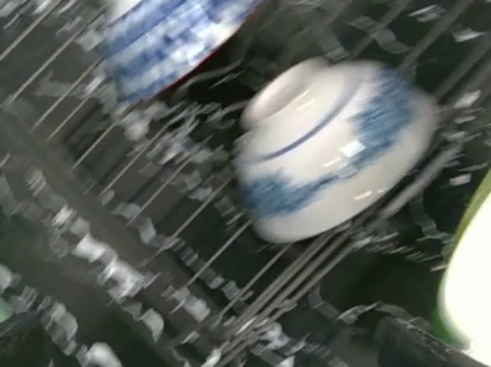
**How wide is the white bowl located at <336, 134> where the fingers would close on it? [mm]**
107 mm

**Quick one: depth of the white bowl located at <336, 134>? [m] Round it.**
0.28 m

